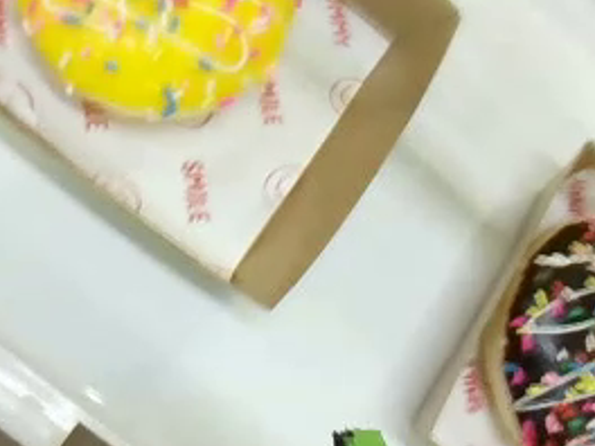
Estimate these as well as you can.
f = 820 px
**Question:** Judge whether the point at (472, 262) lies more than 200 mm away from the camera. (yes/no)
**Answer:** yes

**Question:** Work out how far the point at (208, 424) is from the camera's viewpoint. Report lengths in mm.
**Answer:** approximately 253 mm

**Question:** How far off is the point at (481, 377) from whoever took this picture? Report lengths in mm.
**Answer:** approximately 287 mm

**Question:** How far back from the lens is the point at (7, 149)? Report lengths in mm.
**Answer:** approximately 239 mm

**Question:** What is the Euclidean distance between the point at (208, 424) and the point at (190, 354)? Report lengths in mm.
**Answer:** approximately 23 mm

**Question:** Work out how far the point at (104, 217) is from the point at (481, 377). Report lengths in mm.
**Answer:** approximately 144 mm

